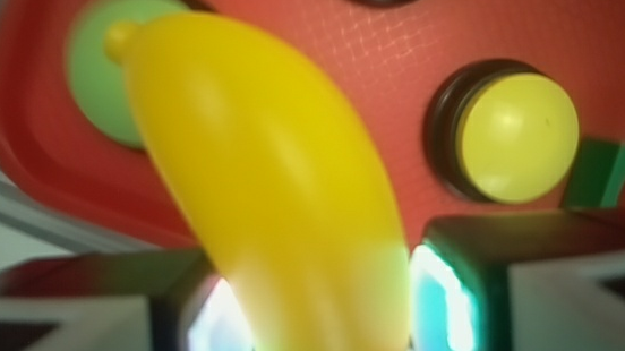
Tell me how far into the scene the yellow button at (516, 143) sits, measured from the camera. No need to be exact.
19 centimetres

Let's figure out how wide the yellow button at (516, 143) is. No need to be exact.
7 centimetres

